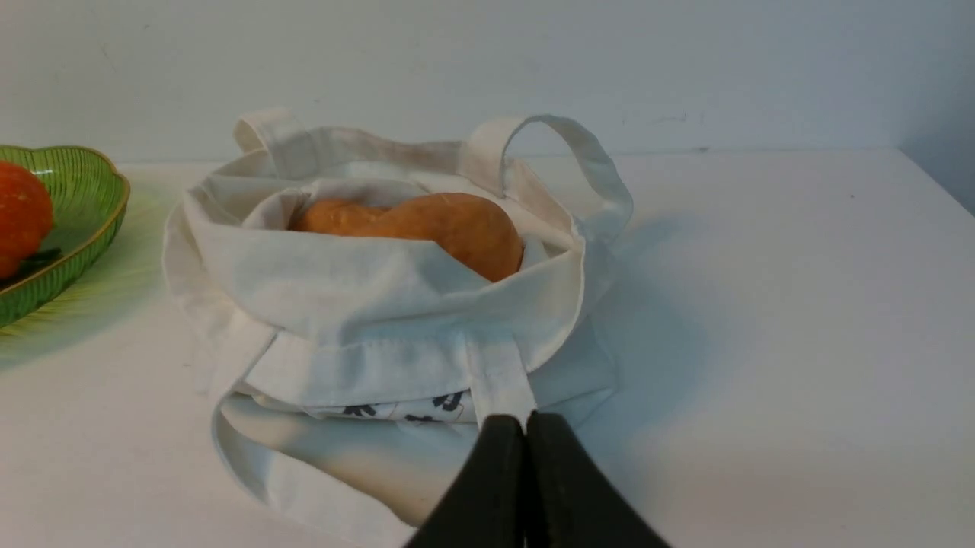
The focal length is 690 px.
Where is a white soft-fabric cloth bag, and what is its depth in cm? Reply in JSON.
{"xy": [353, 328], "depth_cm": 28.5}
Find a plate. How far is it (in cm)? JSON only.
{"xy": [86, 185], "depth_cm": 51.5}
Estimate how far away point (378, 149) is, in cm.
43.1
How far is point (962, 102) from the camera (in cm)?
59.5
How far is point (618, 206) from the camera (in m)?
0.482
